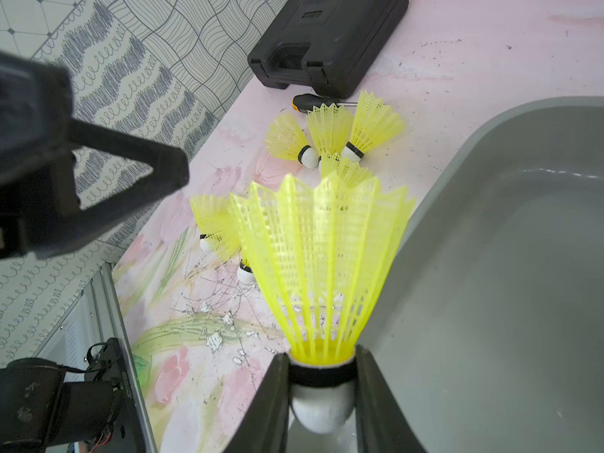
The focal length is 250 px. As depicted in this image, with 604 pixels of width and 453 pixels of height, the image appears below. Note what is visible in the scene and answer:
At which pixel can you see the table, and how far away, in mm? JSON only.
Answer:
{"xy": [489, 50], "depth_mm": 281}

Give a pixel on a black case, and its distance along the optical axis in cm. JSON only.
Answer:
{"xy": [324, 43], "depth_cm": 35.3}

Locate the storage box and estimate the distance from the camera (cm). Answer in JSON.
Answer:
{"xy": [470, 157], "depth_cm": 18.9}

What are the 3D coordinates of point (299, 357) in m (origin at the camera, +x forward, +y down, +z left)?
(0.085, 0.040, 0.000)

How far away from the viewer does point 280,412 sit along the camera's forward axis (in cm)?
7.4

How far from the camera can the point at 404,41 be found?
1.192ft

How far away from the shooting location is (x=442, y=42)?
32.4 centimetres

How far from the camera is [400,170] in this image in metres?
0.285

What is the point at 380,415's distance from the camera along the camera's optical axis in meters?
0.064

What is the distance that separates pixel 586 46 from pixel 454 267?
0.805 feet

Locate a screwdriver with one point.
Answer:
(308,103)

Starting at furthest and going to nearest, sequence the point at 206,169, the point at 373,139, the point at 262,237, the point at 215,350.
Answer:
the point at 206,169 → the point at 215,350 → the point at 373,139 → the point at 262,237

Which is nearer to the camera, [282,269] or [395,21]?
[282,269]

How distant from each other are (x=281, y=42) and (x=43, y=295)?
65.2cm

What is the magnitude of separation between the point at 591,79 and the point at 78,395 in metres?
0.649

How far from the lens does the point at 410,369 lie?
0.206 m

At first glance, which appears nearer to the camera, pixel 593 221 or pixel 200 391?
pixel 593 221

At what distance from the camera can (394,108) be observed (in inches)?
12.77

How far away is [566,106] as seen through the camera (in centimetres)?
16.3

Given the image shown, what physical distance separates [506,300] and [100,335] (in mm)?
605

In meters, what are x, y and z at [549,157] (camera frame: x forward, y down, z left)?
(0.194, -0.053, -0.204)
